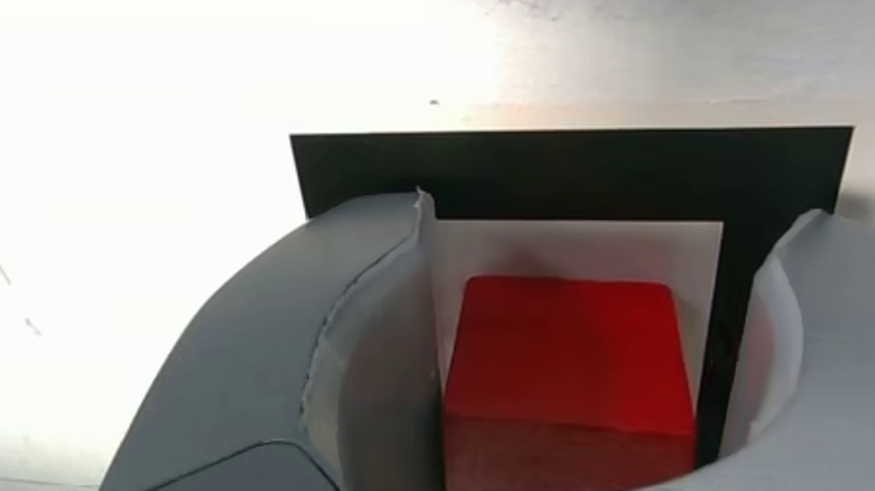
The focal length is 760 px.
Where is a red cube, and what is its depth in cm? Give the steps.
Location: (566, 403)
Opposite edges: (447, 387), (688, 387)
Size in the image = 688 − 447 = 241 px
Real size ≈ 3.9 cm
Depth = focal length × real size ÷ size in the image = 760 × 3.9 ÷ 241 = 12.3 cm
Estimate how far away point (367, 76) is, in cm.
13.2
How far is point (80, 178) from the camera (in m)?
0.156
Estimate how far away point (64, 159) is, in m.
0.154
